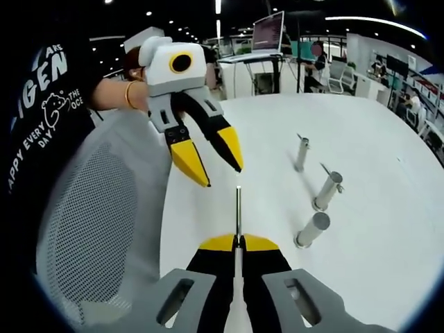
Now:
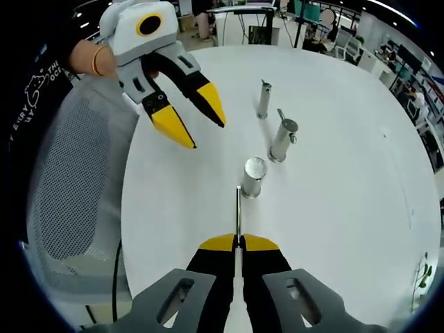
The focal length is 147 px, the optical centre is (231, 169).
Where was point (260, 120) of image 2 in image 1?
[298, 173]
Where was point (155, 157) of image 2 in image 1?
[198, 217]
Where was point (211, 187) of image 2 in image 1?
hidden
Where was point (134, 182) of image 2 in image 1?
[176, 242]
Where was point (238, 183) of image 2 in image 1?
[291, 236]
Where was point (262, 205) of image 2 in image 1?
[315, 252]
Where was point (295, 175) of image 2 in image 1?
[337, 218]
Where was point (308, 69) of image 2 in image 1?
[322, 112]
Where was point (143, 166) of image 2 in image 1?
[185, 226]
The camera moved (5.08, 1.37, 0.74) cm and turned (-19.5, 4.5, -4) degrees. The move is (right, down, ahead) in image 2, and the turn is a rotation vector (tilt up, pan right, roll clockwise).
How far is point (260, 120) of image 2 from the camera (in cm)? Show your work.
Match in image 1: (298, 173)
Lens distortion: too large to triangulate
Depth by eye ≈ 22.7 cm
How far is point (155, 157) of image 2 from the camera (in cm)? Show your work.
Match in image 1: (198, 217)
Lens distortion: too large to triangulate
Depth by eye ≈ 20.5 cm
